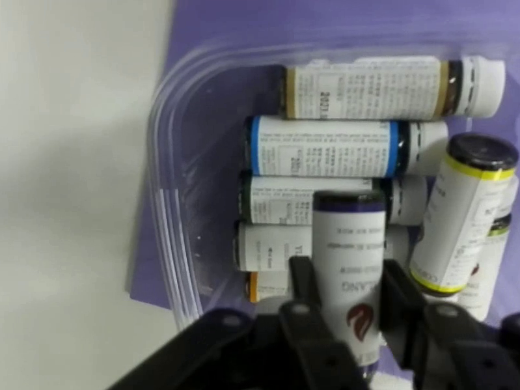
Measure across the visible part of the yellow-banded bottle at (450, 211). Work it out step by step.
Real size ≈ 2.4 cm
Endpoints: (427, 204), (491, 225)
Apparent size = √((491 − 427)² + (225 − 204)²) = 67 px
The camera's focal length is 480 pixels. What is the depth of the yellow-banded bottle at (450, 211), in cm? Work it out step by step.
Distance from the camera = focal length × real size ÷ apparent size = 480 × 2.4 ÷ 67 = 17.2 cm
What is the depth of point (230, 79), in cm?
19.7
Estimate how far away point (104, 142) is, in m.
0.225
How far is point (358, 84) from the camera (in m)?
0.169
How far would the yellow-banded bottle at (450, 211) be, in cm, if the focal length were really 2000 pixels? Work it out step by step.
Distance from the camera = focal length × real size ÷ apparent size = 2000 × 2.4 ÷ 67 = 71.6 cm
